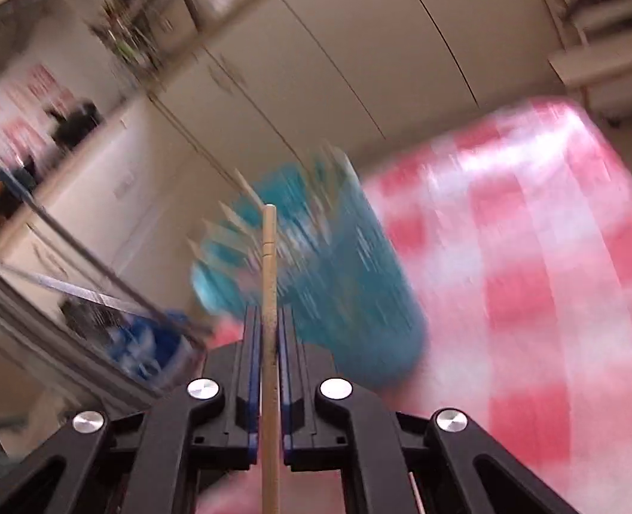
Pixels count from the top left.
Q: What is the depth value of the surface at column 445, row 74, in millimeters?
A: 1028 mm
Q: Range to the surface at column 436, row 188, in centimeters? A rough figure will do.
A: 40 cm
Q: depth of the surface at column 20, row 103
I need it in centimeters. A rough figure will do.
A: 128 cm
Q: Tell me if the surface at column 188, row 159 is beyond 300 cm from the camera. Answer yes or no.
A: no
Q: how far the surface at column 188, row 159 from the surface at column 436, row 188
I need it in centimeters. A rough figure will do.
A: 134 cm
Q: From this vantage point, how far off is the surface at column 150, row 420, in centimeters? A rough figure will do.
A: 7 cm
